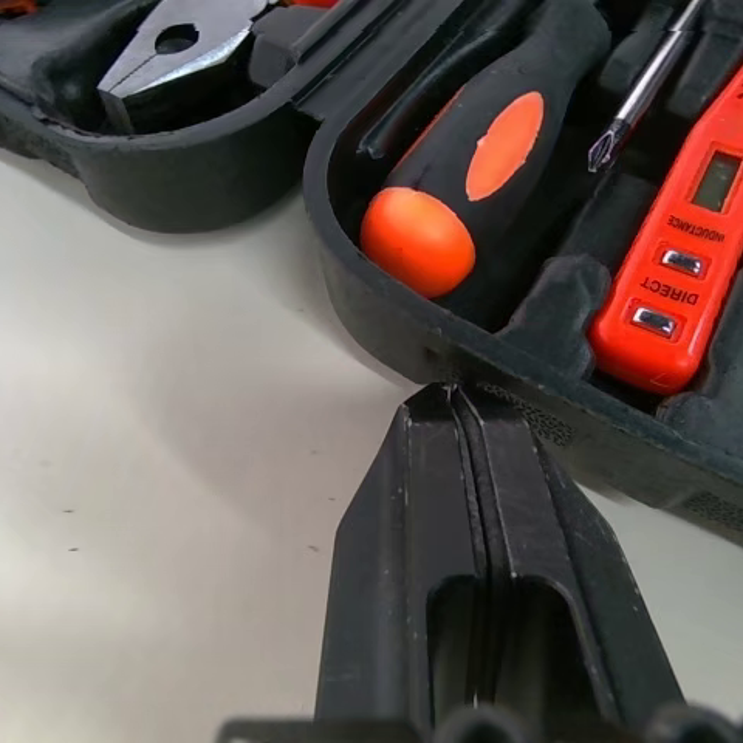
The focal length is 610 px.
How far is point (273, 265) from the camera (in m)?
0.121
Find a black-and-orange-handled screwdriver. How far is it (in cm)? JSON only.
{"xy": [445, 208], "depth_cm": 9.7}
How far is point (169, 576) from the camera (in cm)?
9.6
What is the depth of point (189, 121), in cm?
11.9
